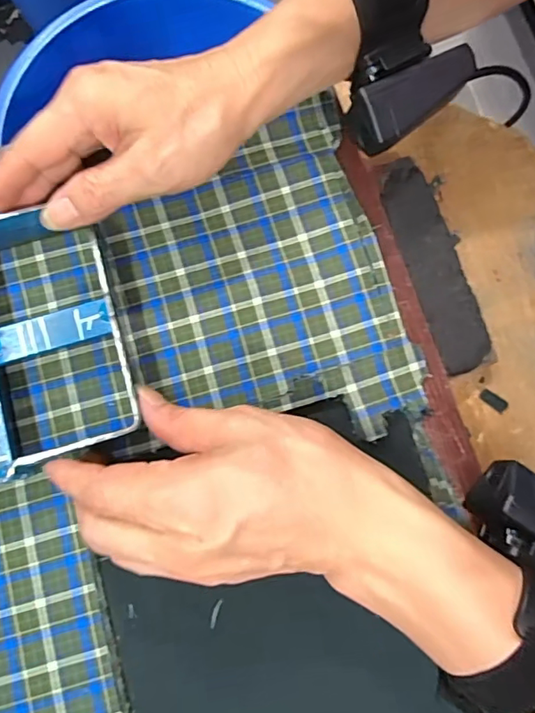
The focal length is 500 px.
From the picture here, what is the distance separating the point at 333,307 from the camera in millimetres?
305

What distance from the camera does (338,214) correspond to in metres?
0.312

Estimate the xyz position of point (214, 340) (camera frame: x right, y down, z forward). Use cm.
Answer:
(-3.3, -1.0, 29.6)

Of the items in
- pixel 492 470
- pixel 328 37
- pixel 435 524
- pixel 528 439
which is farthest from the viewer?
pixel 528 439

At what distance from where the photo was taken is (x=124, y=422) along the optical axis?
0.282 meters

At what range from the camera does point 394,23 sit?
0.825ft

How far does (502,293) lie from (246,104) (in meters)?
0.220

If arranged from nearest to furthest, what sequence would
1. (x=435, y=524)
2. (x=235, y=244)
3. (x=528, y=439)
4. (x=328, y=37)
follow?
(x=435, y=524) < (x=328, y=37) < (x=235, y=244) < (x=528, y=439)

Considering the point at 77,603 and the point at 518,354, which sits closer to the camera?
the point at 77,603

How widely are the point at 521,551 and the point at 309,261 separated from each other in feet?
0.600

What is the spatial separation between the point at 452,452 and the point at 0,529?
0.260 meters

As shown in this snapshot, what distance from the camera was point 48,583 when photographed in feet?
0.870

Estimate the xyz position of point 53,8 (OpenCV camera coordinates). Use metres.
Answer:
(-0.641, -1.042, 1.415)

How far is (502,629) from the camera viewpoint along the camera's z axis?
0.693ft

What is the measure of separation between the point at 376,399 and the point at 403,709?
0.166 m

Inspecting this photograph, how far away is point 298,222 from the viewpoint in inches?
12.27

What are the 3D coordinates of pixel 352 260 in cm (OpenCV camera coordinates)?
(4.9, -5.9, 30.7)

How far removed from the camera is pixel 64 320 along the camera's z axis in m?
0.266

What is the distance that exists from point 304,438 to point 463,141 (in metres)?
0.275

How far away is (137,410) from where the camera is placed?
0.252 metres

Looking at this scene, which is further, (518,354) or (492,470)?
(518,354)

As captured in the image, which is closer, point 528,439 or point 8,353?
point 8,353

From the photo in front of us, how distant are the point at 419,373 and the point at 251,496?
5.61 inches
